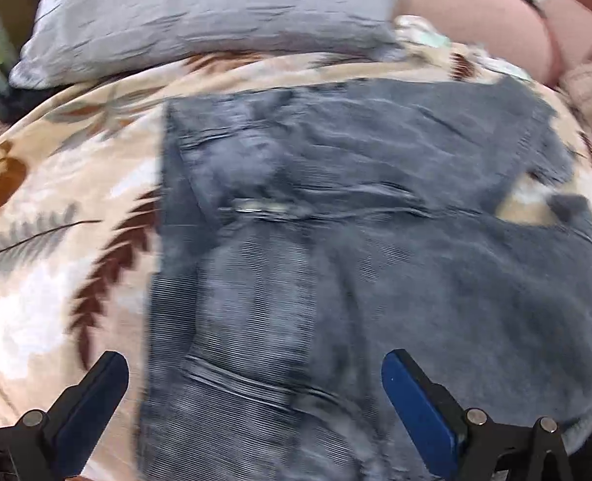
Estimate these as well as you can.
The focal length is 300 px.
What's the 3D distance the surface at (x=371, y=223) to the surface at (x=340, y=103)?
Close to 17.1 centimeters.

Find the distance between the surface at (x=307, y=185) and the camera.
Depth: 24.0 centimeters.

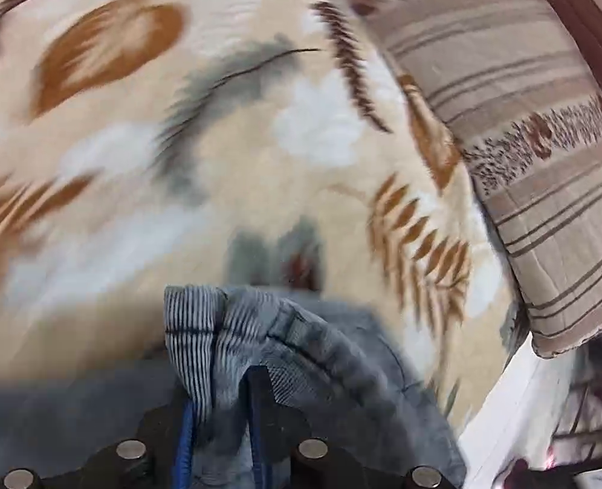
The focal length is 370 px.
What's the 3D distance the surface at (x=59, y=315) to the surface at (x=16, y=3)?
Close to 29.5 centimeters.

Find the distance between the surface at (x=434, y=367) and the camera.
Depth: 29.7 centimeters.

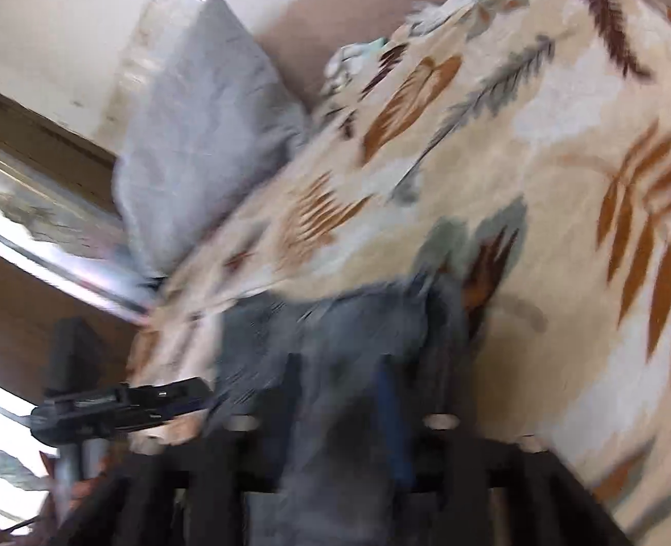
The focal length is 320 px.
What's the 3D distance the surface at (x=476, y=161) to the surface at (x=477, y=316)?
Close to 12.2 centimeters.

Find the distance between the surface at (x=88, y=302) and the camera.
Depth: 83.5 centimeters.

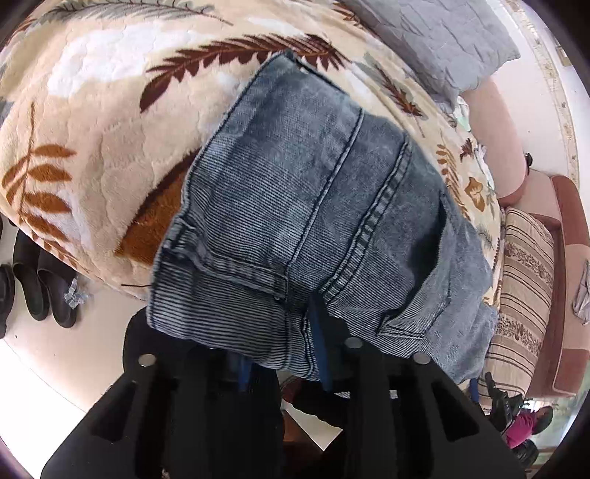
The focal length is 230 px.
What's the 3D distance the surface at (x=115, y=178) to the surface at (x=293, y=201)?
Close to 10.0 centimeters.

Find the distance between the surface at (x=218, y=54) and the camera.
Depth: 11.4 centimeters.

